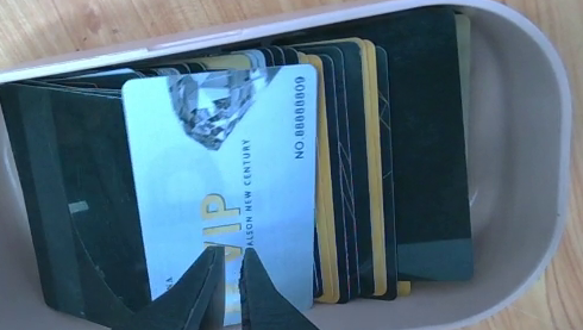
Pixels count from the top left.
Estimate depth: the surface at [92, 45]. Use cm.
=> The depth is 17.3 cm.
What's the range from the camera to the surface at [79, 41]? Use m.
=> Roughly 0.172 m.
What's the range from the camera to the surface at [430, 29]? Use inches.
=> That's 5.8 in.
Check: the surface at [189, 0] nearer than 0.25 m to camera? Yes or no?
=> yes
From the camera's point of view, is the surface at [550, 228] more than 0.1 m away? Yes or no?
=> yes
